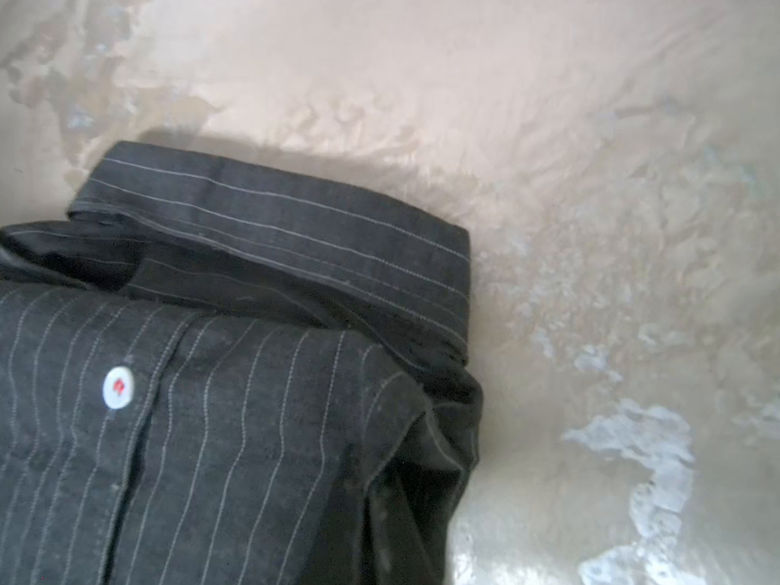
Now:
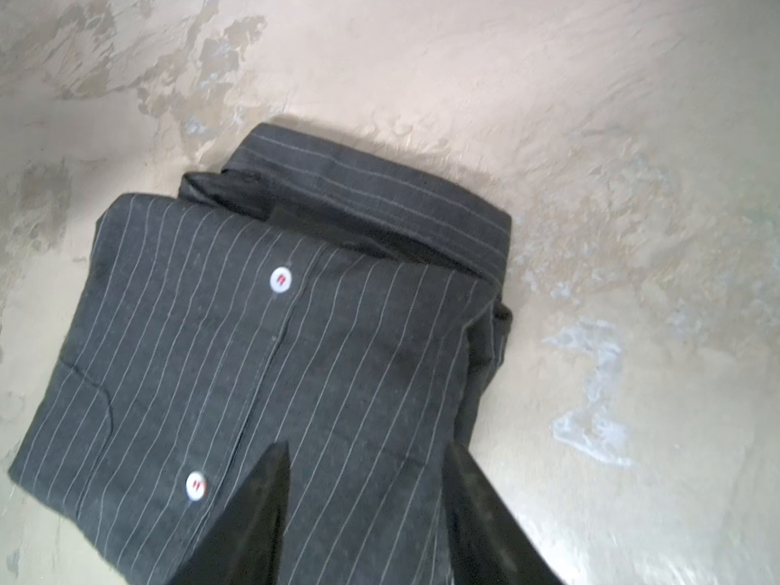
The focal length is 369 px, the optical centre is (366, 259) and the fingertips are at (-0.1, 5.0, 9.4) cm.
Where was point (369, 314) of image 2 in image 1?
[261, 430]
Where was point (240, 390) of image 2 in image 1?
[77, 573]
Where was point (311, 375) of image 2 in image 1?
[184, 539]
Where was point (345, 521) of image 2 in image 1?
out of view
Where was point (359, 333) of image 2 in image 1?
[251, 462]
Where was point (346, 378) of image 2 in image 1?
[241, 536]
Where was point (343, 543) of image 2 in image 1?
out of view
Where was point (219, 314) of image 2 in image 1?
[49, 445]
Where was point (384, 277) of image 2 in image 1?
[278, 364]
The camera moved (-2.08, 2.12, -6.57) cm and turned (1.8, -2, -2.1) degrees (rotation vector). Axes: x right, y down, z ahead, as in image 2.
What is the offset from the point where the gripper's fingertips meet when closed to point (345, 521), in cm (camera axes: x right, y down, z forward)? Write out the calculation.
In image 1: out of view, so can't triangulate
Depth by eye: about 15.0 cm
Right of the camera: about -0.9 cm
Down from the camera: about 10.0 cm
Offset = (right, down, depth) - fingertips = (-0.9, 10.0, 15.0) - (-0.1, 5.0, 9.4) = (-0.8, 5.0, 5.6) cm
If I closed now, would that point be between the fingertips? no
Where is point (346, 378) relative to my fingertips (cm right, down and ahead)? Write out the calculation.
In image 1: (241, 536)
Lens distortion: small
With the camera's turn undone = (241, 536) rotated by (-1.8, 2, 2.1) degrees = (242, 546)
Shift in y = 546 - 378 = 168 px
Pixels from centre = 546 - 259 = 287 px
Depth = (focal length * move down - pixels from centre * move ahead) / shift = (369 * 2.12 - 287 * (-6.57)) / 168 = (782.28 - (-1885.59)) / 168 = 2667.87 / 168 = 15.9 cm
Right of the camera: about -0.9 cm
Down from the camera: about 4.8 cm
Offset = (right, down, depth) - fingertips = (-0.9, 4.8, 15.9) - (-0.1, 5.0, 9.4) = (-0.8, -0.2, 6.5) cm
If I closed now, would that point be between the fingertips? no
